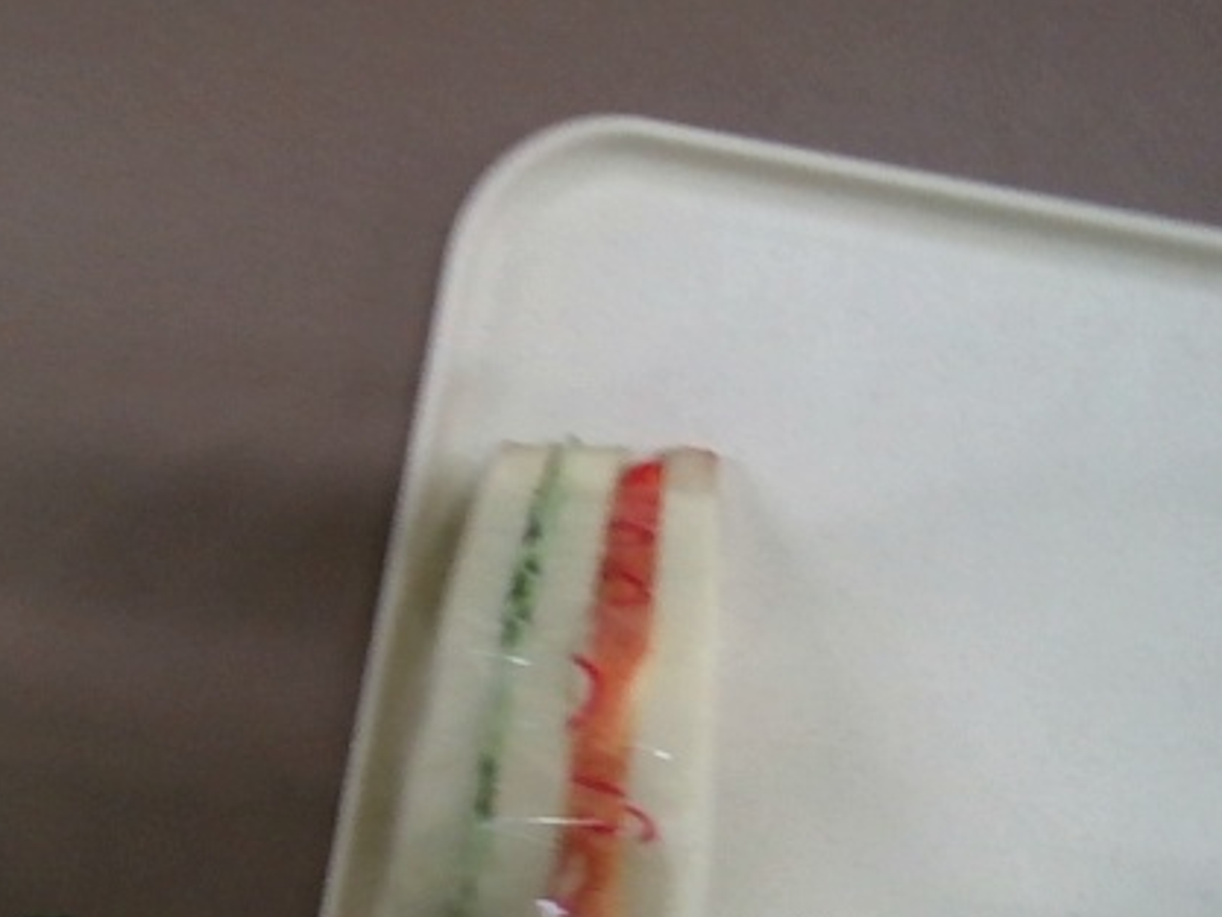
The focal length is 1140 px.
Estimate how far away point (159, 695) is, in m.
0.265
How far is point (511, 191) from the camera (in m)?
0.233
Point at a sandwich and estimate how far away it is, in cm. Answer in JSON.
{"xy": [546, 839], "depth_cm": 18.2}
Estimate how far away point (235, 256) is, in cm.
24.7
